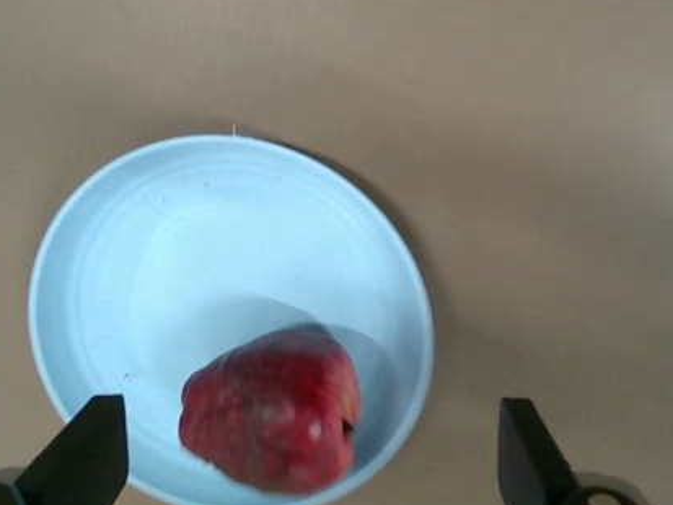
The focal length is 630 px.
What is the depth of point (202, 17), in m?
0.29
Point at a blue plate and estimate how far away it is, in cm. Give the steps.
Pixel: (201, 245)
Opposite edges: (86, 182), (380, 468)
Size in the image = sqrt((380 - 86)**2 + (468 - 182)**2) = 410 px
Actual size ~ 19.9 cm
Depth = focal length * actual size / size in the image = 630 * 19.9 / 410 = 30.6 cm
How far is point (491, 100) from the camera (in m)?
0.29
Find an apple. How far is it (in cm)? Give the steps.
Pixel: (272, 409)
Opposite edges: (183, 408), (360, 408)
Size in the image = 360 - 183 = 177 px
Actual size ~ 7.9 cm
Depth = focal length * actual size / size in the image = 630 * 7.9 / 177 = 28.1 cm
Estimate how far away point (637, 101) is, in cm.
28.7
